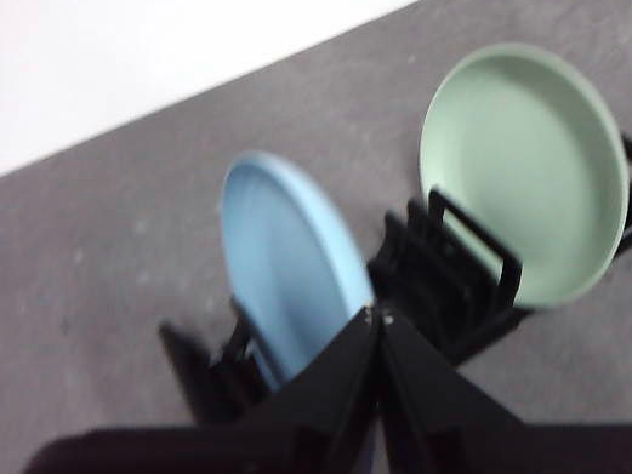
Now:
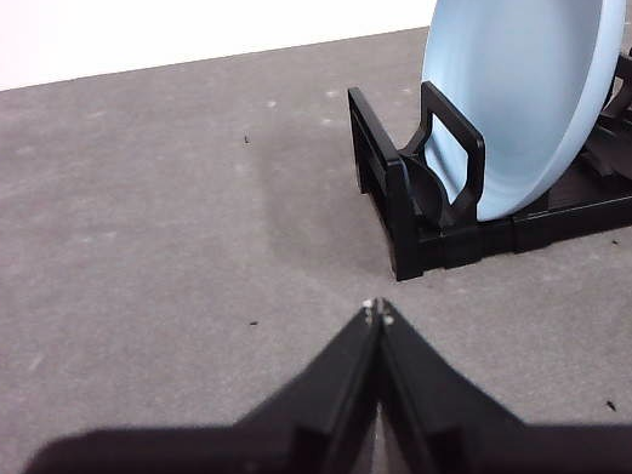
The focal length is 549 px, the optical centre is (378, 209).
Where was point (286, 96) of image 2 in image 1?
[92, 239]
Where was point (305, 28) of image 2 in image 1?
[89, 117]
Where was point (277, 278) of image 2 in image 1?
out of view
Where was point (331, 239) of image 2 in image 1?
hidden
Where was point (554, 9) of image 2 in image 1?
[324, 269]
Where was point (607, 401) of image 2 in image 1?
out of view
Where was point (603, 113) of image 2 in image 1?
[395, 251]
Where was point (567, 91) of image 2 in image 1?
hidden
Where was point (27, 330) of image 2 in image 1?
out of view
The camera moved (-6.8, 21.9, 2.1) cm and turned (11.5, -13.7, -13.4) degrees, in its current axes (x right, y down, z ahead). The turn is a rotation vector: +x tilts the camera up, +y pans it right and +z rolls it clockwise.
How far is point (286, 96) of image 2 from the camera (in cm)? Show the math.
Same point in image 1: (92, 239)
Lens distortion: small
Without the rotation = (92, 239) rotated by (-11.5, 13.7, 13.4) degrees = (227, 295)
Shift in y = 295 - 96 = 199 px
Pixels from centre = 295 - 209 = 86 px
Depth = (focal length * move down - pixels from centre * move ahead) / shift = (549 * 21.9 - 86 * 2.1) / 199 = (12023.1 - 180.6) / 199 = 11842.5 / 199 = 59.5 cm
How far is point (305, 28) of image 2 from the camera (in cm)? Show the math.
Same point in image 1: (89, 117)
Lens distortion: small
Without the rotation = (89, 117) rotated by (-11.5, 13.7, 13.4) degrees = (257, 187)
Shift in y = 187 - 28 = 159 px
Pixels from centre = 187 - 209 = -22 px
Depth = (focal length * move down - pixels from centre * move ahead) / shift = (549 * 21.9 - (-22) * 2.1) / 159 = (12023.1 - (-46.2)) / 159 = 12069.3 / 159 = 75.9 cm
